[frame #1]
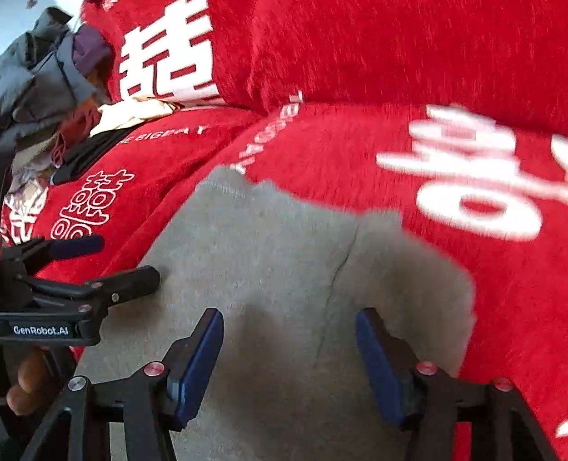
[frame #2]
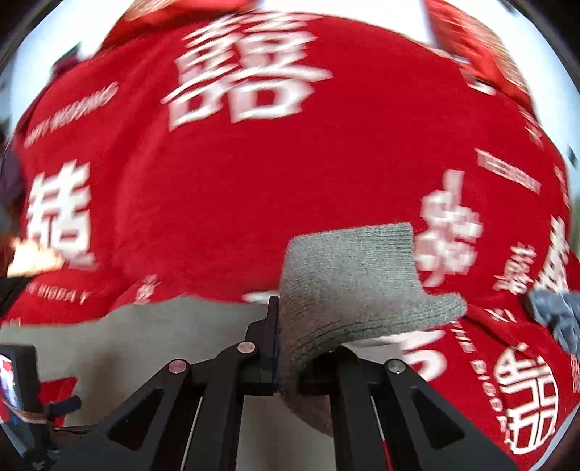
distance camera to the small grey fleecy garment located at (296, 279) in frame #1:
154 millimetres
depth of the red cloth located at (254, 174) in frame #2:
290 millimetres
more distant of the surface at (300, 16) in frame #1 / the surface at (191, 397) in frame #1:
The surface at (300, 16) in frame #1
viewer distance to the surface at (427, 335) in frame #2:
326 millimetres
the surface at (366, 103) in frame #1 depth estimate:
369 millimetres
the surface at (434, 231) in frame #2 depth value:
314 millimetres
